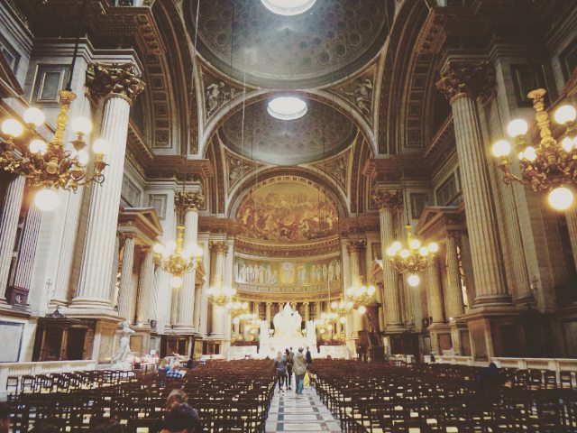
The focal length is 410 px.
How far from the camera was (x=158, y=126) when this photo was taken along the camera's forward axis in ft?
66.0

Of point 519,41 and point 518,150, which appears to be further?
point 519,41

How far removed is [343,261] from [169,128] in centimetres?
1653

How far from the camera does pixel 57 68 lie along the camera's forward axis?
11.5 metres

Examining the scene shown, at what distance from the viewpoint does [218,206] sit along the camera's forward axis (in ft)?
98.8

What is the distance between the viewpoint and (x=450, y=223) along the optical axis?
16.5 metres

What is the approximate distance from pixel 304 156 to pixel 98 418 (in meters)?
30.2

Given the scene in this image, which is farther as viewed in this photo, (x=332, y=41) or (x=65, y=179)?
(x=332, y=41)

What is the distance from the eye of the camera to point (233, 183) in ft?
102

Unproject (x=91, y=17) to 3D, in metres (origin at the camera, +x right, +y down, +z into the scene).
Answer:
(-5.66, -5.71, 11.65)

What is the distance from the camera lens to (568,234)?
1071cm

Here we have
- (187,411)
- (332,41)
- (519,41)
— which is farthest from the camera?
(332,41)

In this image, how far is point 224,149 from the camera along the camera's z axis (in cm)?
2952

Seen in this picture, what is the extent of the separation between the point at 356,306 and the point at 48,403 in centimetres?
1843

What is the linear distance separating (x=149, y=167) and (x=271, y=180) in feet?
46.7

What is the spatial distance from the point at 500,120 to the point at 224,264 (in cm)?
2193

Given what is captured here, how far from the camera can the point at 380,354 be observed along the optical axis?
1992 cm

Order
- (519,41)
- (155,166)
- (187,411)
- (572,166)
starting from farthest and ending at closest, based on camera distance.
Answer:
(155,166)
(519,41)
(572,166)
(187,411)

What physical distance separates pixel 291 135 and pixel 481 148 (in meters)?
21.5

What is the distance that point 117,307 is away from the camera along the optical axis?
54.0ft

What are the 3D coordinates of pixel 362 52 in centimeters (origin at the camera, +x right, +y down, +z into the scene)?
(415, -913, 2261)

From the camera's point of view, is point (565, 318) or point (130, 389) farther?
point (565, 318)

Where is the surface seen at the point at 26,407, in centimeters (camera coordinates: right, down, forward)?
(-250, 182, 387)
